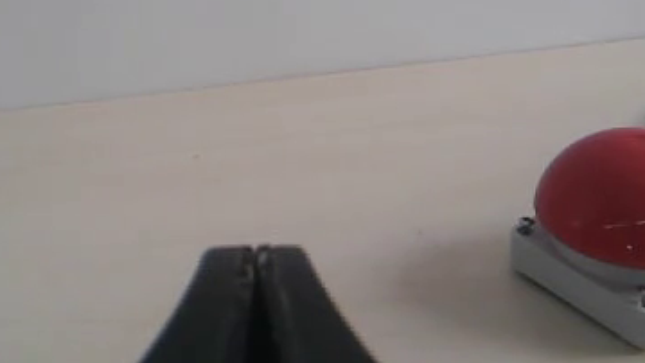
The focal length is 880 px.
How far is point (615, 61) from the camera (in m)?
0.672
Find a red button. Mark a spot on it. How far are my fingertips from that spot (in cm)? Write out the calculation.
Where the fingertips would meet: at (262, 311), depth ≈ 12.0 cm
Red button: at (631, 196), depth ≈ 40.1 cm
Ahead = object depth − fingertip depth = 40.1 − 12.0 = 28.1 cm
Right of the fingertips ≈ 17.0 cm
Down from the fingertips ≈ 2.3 cm
Distance = √(ahead² + right² + down²) = √(28.1² + 17.0² + 2.3²) = 32.9 cm
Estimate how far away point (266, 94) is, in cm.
69.2
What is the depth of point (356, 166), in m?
0.578
